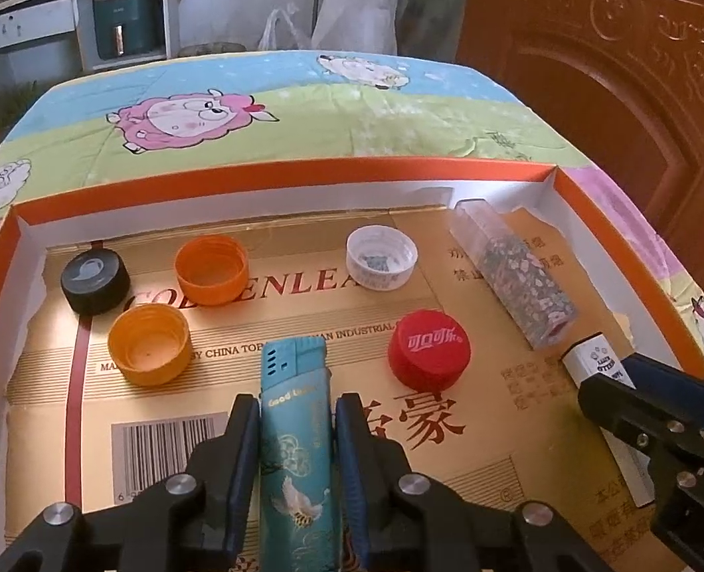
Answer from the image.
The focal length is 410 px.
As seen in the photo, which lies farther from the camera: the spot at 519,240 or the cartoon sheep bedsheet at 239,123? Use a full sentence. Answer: Comparing the cartoon sheep bedsheet at 239,123 and the spot at 519,240, the more distant object is the cartoon sheep bedsheet at 239,123.
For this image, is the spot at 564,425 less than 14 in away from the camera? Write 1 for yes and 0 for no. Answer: 1
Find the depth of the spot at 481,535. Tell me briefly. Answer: The spot at 481,535 is at a depth of 2.7 in.
